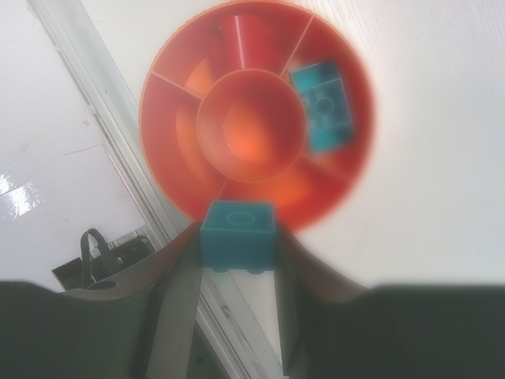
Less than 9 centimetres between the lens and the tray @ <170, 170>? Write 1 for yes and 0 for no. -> 0
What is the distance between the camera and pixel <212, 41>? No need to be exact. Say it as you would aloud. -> twenty-one centimetres
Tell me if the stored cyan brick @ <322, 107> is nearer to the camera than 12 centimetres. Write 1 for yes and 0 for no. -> 0
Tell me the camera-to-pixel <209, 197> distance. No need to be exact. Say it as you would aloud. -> twenty-five centimetres
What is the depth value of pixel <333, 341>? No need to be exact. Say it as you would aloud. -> five centimetres
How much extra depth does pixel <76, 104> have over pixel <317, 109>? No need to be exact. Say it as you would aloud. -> seven centimetres
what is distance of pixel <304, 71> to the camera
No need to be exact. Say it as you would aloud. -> twenty-two centimetres
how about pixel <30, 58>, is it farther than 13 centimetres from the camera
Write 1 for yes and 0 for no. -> 1
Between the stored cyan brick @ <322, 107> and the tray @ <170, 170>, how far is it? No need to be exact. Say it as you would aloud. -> twelve centimetres
